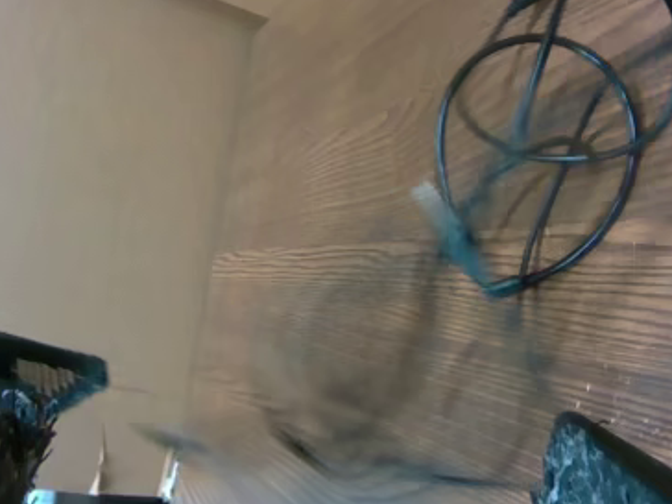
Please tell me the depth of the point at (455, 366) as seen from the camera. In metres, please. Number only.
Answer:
0.402
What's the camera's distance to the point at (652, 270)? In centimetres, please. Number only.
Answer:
29.4
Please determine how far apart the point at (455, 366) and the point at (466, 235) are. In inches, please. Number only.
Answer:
3.5
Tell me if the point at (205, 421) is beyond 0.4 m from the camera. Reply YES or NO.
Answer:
YES
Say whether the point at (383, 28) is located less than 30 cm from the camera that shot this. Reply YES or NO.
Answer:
NO
